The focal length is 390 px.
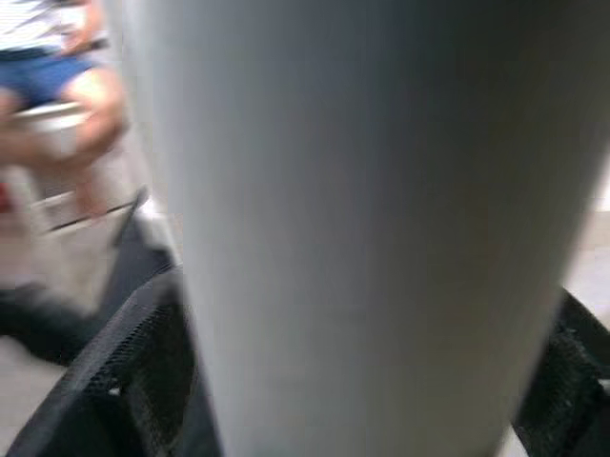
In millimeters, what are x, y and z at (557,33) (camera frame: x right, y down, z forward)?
(23, -18, 35)

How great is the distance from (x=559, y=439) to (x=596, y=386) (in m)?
0.01

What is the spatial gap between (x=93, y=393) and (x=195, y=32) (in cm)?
5.3

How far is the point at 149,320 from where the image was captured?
0.222 feet

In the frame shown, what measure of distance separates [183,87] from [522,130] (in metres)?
0.04

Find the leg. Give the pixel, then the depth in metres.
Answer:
[362, 229], 0.044 metres

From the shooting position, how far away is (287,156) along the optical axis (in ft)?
0.14

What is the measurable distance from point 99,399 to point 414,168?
0.182ft

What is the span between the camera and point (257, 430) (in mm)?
64

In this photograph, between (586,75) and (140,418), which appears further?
(140,418)

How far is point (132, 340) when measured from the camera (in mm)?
64

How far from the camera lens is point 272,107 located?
39mm

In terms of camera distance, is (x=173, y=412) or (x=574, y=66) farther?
(x=173, y=412)

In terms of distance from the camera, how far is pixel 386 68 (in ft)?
0.12

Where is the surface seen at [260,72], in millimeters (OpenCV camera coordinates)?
(-4, -15, 38)

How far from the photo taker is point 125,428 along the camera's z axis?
61 millimetres

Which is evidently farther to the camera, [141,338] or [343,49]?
[141,338]

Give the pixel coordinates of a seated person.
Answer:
(57, 57)

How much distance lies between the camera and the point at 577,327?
64 mm
